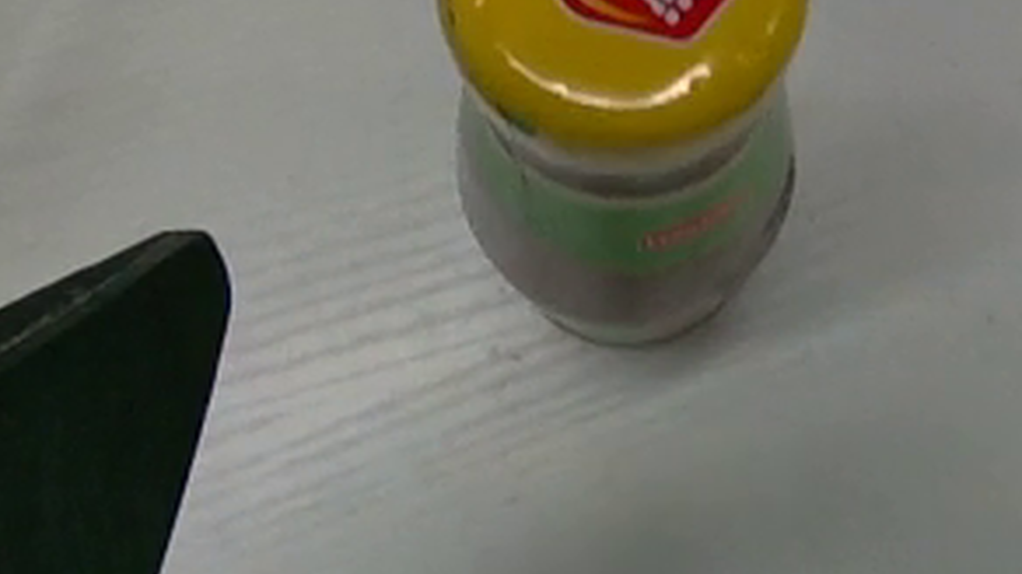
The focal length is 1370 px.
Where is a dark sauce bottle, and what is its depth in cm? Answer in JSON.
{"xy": [628, 64], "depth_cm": 11.5}
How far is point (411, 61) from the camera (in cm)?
30.4
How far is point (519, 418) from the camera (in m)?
0.289
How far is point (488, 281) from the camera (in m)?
0.295
